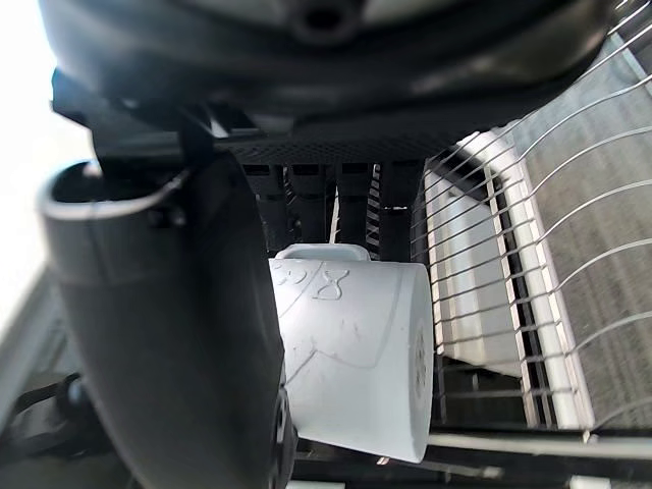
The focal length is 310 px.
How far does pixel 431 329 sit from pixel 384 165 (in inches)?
2.50

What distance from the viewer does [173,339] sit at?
0.155 ft

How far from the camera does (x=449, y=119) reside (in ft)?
0.191

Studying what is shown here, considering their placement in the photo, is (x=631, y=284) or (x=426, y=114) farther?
(x=631, y=284)

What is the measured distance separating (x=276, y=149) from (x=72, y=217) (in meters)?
0.044

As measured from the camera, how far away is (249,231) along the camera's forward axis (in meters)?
0.060

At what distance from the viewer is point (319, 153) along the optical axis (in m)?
0.076

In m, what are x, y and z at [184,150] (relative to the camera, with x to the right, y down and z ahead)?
(-0.023, -0.016, 0.049)

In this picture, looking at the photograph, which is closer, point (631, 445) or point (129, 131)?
point (129, 131)

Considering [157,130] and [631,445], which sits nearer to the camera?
[157,130]

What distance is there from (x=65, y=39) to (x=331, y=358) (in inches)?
3.38

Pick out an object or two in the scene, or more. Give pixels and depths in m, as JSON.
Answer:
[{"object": "cup", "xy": [351, 351], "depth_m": 0.088}]

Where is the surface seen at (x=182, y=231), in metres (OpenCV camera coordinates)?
(-0.021, -0.002, 0.044)

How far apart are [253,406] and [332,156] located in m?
0.060

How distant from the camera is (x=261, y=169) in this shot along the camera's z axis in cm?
10.1

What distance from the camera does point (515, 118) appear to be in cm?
6.2

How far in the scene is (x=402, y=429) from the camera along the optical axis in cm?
8.1

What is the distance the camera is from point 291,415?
3.36 inches
